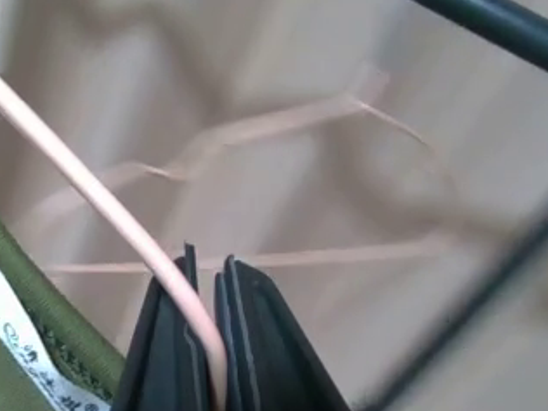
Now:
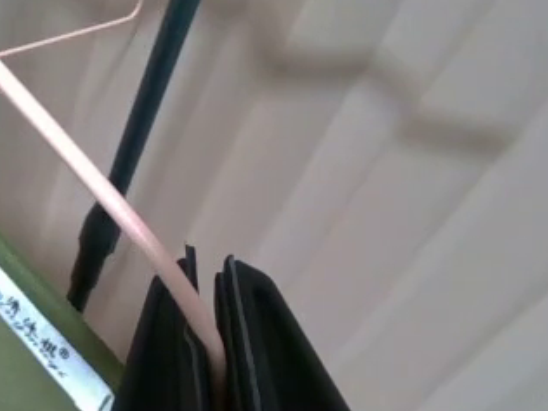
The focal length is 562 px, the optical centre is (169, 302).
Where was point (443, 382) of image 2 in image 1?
out of view
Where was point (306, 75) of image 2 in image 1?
out of view
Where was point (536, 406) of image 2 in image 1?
out of view
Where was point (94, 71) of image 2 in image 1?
[354, 269]
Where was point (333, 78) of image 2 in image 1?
out of view
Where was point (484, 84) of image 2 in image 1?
out of view
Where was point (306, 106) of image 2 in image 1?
out of view
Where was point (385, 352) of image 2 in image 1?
out of view
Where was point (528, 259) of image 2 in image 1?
out of view
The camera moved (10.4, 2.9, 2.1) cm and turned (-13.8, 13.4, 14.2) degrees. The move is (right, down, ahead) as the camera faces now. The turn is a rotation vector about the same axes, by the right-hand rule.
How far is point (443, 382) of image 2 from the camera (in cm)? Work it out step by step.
Match in image 1: out of view, so can't triangulate
Estimated depth ≈ 81.1 cm
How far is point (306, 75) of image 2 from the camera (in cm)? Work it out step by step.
Match in image 1: out of view, so can't triangulate
Estimated depth ≈ 58.2 cm
